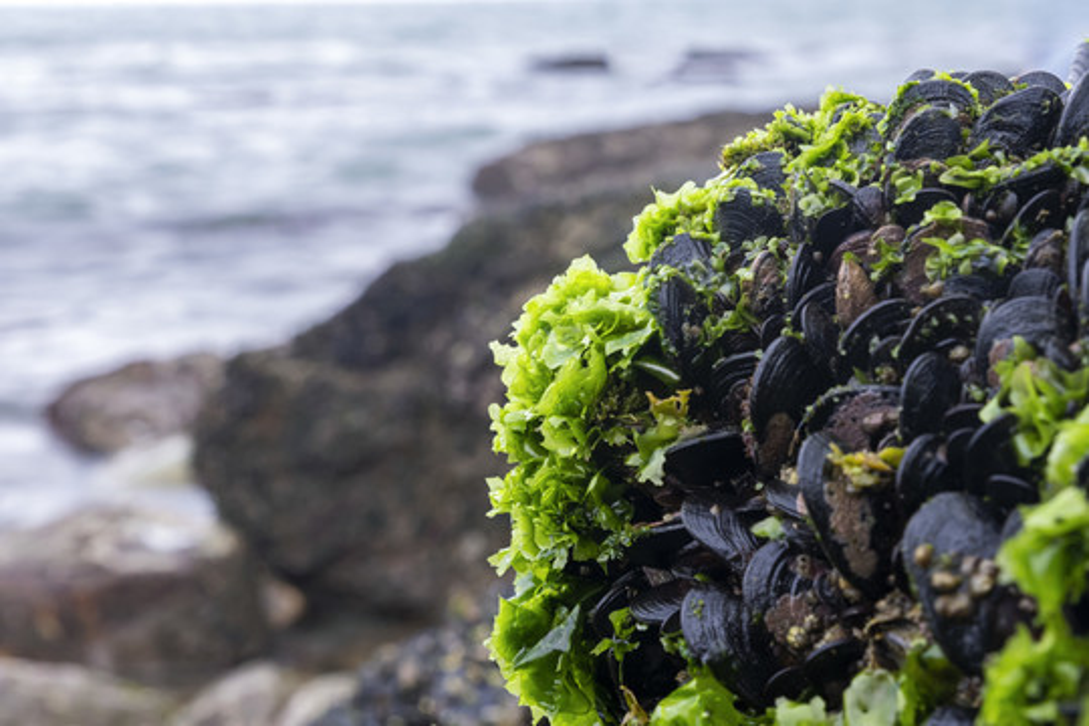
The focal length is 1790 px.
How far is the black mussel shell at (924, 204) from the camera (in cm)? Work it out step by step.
Endpoints: (894, 220), (948, 191)
Physical span ≈ 2.2 cm
Apparent span = √((948 − 894)² + (220 − 191)²) = 61 px
Depth = focal length × physical span / apparent span = 1790 × 2.2 / 61 = 64.6 cm
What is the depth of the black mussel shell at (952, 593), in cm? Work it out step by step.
Endpoints: (957, 491), (967, 673)
Physical span ≈ 5.5 cm
Apparent span = √((967 − 957)² + (673 − 491)²) = 182 px
Depth = focal length × physical span / apparent span = 1790 × 5.5 / 182 = 54.1 cm
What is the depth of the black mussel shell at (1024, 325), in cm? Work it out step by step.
Endpoints: (975, 347), (1059, 320)
Physical span ≈ 2.8 cm
Apparent span = √((1059 − 975)² + (347 − 320)²) = 88 px
Depth = focal length × physical span / apparent span = 1790 × 2.8 / 88 = 57.0 cm
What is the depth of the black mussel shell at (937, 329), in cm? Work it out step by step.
Endpoints: (900, 340), (981, 309)
Physical span ≈ 2.9 cm
Apparent span = √((981 − 900)² + (340 − 309)²) = 87 px
Depth = focal length × physical span / apparent span = 1790 × 2.9 / 87 = 59.7 cm
